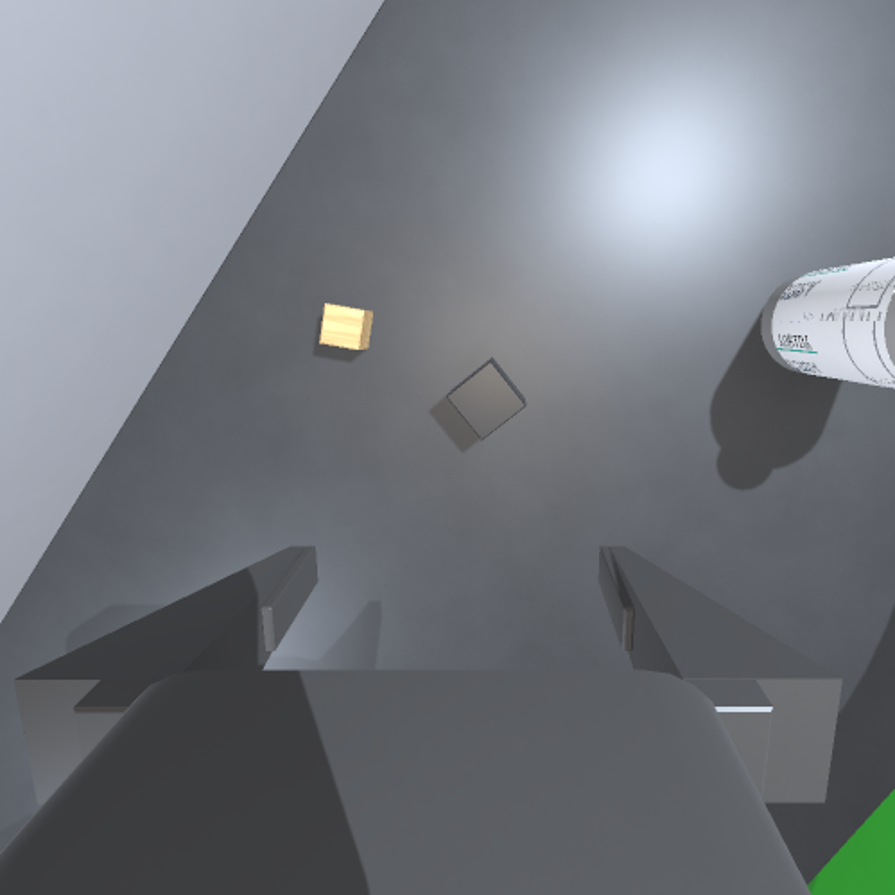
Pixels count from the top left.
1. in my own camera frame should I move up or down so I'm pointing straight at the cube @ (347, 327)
Up
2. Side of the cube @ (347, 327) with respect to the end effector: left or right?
Left
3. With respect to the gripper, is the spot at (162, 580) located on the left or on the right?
Left
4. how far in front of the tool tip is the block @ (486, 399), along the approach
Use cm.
19.8cm
